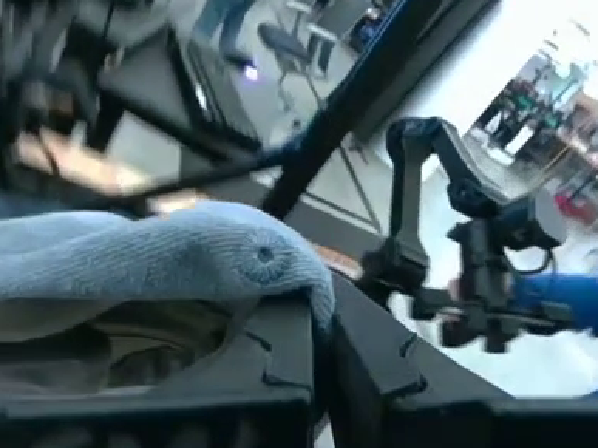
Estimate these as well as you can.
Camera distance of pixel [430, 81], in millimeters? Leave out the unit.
4183
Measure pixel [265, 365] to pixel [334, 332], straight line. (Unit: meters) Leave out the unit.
0.020
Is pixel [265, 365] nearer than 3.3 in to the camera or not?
yes
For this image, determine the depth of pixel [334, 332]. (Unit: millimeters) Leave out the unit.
84
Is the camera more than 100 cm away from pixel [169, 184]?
no
